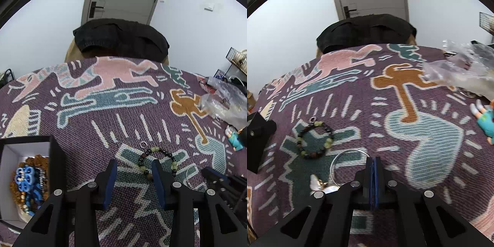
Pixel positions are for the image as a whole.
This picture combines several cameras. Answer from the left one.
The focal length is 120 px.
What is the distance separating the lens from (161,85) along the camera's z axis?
333mm

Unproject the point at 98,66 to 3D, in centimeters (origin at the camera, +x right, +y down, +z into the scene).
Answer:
(-7.4, -16.4, 30.6)

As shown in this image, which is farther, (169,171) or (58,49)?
(58,49)

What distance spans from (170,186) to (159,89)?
294mm

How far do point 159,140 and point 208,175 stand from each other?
116 mm

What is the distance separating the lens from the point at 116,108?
23.8cm

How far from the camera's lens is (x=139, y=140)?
199 millimetres

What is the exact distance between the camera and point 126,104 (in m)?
0.250

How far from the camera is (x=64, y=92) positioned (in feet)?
0.821

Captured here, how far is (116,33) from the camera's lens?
42.3 cm

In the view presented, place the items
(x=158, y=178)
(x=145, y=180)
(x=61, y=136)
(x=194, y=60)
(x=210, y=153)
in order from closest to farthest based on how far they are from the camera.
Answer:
(x=158, y=178) < (x=145, y=180) < (x=61, y=136) < (x=210, y=153) < (x=194, y=60)

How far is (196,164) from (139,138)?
125 millimetres

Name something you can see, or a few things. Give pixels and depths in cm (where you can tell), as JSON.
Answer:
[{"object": "patterned purple cloth", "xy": [87, 136], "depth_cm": 18.8}, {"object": "black garment", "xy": [121, 37], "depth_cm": 44.6}, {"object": "crumpled clear plastic bag", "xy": [231, 106]}, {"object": "wire rack", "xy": [246, 64]}, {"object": "open black box", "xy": [26, 139]}]

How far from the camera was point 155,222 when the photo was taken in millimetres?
115

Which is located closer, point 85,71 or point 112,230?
point 112,230

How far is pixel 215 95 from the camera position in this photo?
0.982ft

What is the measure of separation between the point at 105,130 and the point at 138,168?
0.084 meters

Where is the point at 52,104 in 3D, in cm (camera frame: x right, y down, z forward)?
(-15.7, -4.5, 22.3)
